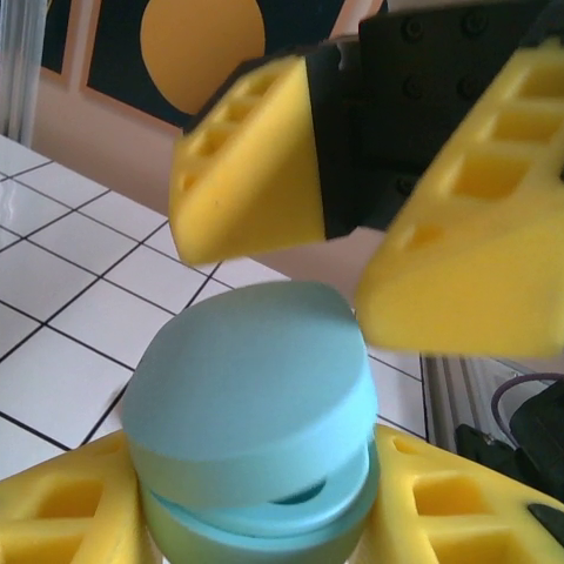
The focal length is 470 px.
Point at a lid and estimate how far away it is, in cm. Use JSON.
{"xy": [249, 400], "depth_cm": 6.3}
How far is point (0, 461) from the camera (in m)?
0.321
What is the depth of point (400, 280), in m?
0.073
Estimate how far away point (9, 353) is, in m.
0.395
